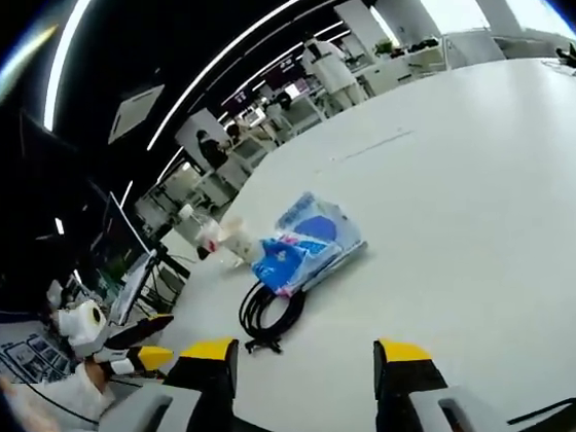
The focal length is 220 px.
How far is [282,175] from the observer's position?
0.760m

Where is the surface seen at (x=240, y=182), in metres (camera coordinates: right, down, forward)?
(-0.833, -0.590, 3.697)

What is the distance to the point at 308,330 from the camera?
9.37 inches

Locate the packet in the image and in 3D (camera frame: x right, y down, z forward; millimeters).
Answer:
[310, 250], at (30, 47, 290)

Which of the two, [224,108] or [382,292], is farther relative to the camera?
[224,108]

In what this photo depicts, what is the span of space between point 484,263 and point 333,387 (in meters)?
0.201

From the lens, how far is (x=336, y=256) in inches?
10.83

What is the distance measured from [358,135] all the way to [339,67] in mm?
2245

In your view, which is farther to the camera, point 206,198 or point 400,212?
point 206,198

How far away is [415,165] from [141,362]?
0.514 metres

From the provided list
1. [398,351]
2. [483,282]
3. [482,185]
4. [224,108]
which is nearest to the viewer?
[398,351]

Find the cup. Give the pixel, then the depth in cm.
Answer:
(236,241), 40.2 cm

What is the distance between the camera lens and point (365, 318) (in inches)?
8.02

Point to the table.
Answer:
(474,207)

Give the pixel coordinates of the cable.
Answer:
[274,310]

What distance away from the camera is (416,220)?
0.254m

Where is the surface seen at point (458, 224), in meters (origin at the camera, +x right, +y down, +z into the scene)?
(0.203, 0.005, 0.202)

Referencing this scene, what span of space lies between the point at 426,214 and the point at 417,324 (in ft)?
0.497

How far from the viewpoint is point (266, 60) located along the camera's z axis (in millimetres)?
4550

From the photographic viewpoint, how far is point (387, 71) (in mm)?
2311

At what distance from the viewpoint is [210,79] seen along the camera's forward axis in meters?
4.287
